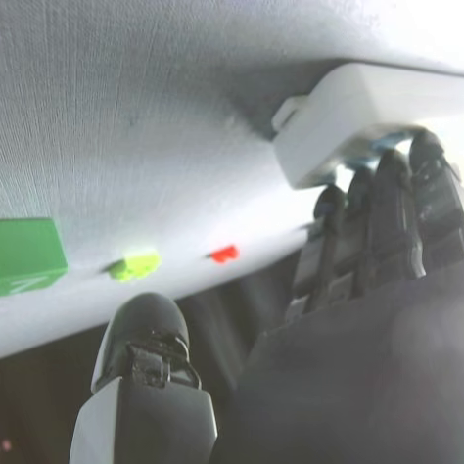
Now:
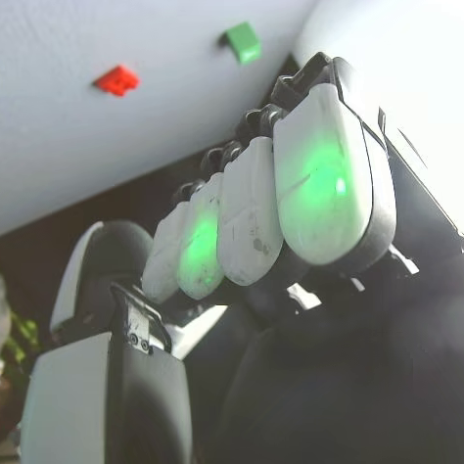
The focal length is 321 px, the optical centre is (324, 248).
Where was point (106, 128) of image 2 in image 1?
[184, 276]
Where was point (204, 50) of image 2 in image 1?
[289, 231]
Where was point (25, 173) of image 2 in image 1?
[97, 307]
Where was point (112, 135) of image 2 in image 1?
[183, 279]
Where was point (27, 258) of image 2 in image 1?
[37, 376]
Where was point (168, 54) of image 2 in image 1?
[267, 236]
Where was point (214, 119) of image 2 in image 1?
[257, 262]
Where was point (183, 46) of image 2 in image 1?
[279, 231]
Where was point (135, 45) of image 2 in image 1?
[253, 234]
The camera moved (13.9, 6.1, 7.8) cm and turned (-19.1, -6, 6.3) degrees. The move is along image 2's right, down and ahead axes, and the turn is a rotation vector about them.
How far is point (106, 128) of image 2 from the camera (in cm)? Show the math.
In image 1: (184, 276)
Lens distortion: small
Corrected for the turn = (184, 276) rotated by (19.1, 6, -6.3) degrees = (218, 182)
Shift in x = 218 - 106 = 112 px
Pixels from centre = 218 - 324 = -106 px
Depth = (focal length · move right - pixels from centre · move ahead) / shift = (321 · 13.9 - (-106) · 7.8) / 112 = (4461.9 - (-826.8)) / 112 = 5288.7 / 112 = 47.2 cm
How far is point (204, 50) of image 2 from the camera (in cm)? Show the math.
In image 1: (289, 231)
Lens distortion: small
Corrected for the turn = (289, 231) rotated by (19.1, 6, -6.3) degrees = (314, 121)
Shift in x = 314 - 204 = 110 px
Pixels from centre = 314 - 324 = -10 px
Depth = (focal length · move right - pixels from centre · move ahead) / shift = (321 · 13.9 - (-10) · 7.8) / 110 = (4461.9 - (-78)) / 110 = 4539.9 / 110 = 41.3 cm
